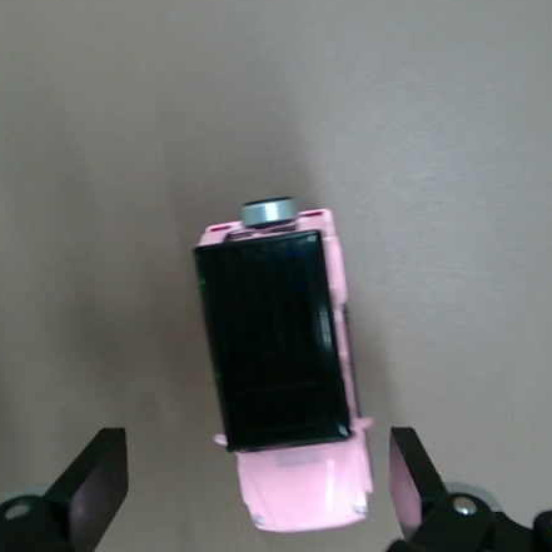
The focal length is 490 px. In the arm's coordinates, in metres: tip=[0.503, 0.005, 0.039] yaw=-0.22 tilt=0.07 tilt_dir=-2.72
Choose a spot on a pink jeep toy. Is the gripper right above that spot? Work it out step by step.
Pink jeep toy: pixel (288, 383)
Where the gripper would land: (258, 439)
Offset right in the picture ≈ 0.011 m
Offset up in the picture ≈ 0.020 m
Picture right, in the arm's axes = (cos(yaw), sin(yaw)) = (cos(-0.22), sin(-0.22)) = (0.976, -0.218)
Picture up, in the arm's axes = (-sin(yaw), cos(yaw)) = (0.218, 0.976)
Move = offset right × picture right + offset up × picture up = 0.011 × (0.976, -0.218) + 0.020 × (0.218, 0.976) = (0.015, 0.017) m
New position = tip + move = (0.503, 0.005) + (0.015, 0.017) = (0.518, 0.022) m
Length of the move = √(0.015² + 0.017²) = 0.023 m
Lined up (within 0.02 m)? 0.023 ≥ 0.02, so no
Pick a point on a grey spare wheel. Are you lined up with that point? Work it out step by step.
Grey spare wheel: pixel (268, 210)
Where the gripper would land: (258, 439)
Offset right in the picture ≈ 0.004 m
Offset up in the picture ≈ 0.077 m
Picture right, in the arm's axes = (cos(yaw), sin(yaw)) = (cos(-0.22), sin(-0.22)) = (0.976, -0.218)
Picture up, in the arm's axes = (-sin(yaw), cos(yaw)) = (0.218, 0.976)
Move = offset right × picture right + offset up × picture up = 0.004 × (0.976, -0.218) + 0.077 × (0.218, 0.976) = (0.021, 0.074) m
New position = tip + move = (0.503, 0.005) + (0.021, 0.074) = (0.524, 0.079) m
Length of the move = √(0.021² + 0.074²) = 0.077 m
Lined up (within 0.02 m)? 0.077 ≥ 0.02, so no
